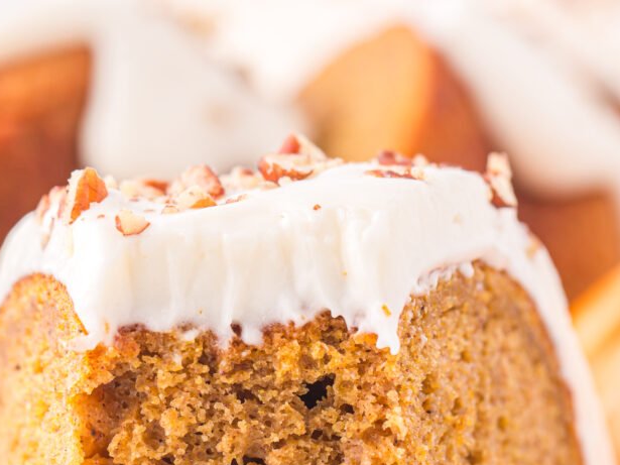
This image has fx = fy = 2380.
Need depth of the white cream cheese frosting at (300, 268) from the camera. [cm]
30.0 cm
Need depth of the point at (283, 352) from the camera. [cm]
30.1 cm
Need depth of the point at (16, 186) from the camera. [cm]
50.5 cm
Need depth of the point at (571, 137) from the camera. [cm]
53.4 cm
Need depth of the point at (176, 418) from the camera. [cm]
30.4 cm
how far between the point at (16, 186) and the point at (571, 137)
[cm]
12.6 cm
